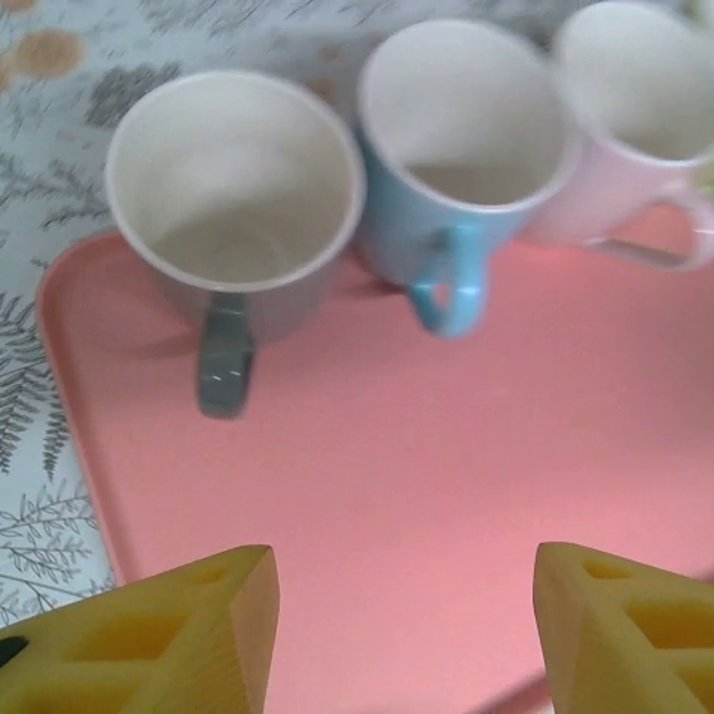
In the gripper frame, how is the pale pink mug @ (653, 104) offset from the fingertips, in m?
Right 0.116 metres, up 0.061 metres, forward 0.221 metres.
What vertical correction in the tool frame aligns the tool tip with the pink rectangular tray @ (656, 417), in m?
Down 0.090 metres.
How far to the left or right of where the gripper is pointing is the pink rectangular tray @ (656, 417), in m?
Right 0.136 metres.
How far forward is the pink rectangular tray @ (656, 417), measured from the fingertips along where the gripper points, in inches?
7.6 inches.
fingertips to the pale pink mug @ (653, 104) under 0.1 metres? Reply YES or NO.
NO.
